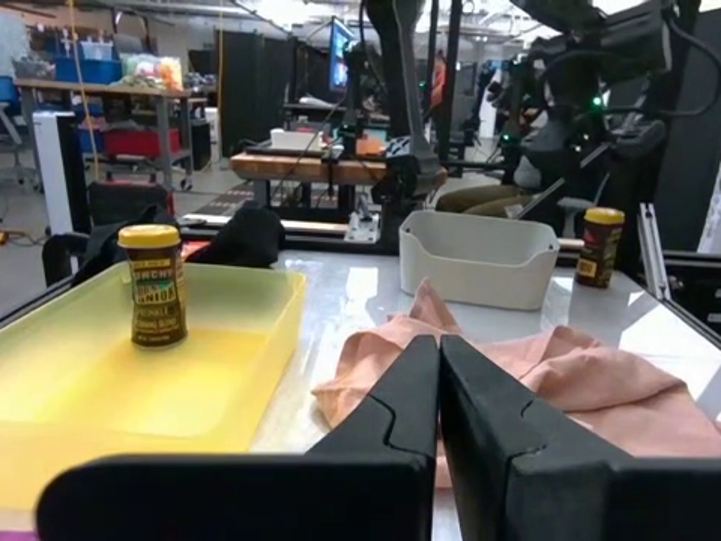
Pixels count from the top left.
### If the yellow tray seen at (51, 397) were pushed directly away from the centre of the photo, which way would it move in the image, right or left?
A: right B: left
B

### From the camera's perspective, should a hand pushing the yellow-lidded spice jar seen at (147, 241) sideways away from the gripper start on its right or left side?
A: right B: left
A

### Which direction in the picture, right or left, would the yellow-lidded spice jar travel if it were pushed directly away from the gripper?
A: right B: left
B

